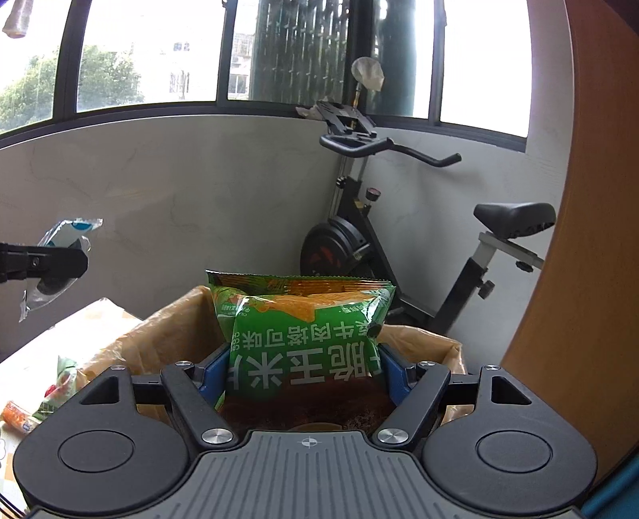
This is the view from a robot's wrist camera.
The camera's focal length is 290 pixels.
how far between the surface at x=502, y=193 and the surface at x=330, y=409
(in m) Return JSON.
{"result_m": 1.047}
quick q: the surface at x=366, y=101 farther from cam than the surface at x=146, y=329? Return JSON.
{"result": true}
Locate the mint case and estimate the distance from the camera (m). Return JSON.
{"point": null, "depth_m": null}
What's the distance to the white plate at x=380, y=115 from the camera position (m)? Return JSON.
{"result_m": null}
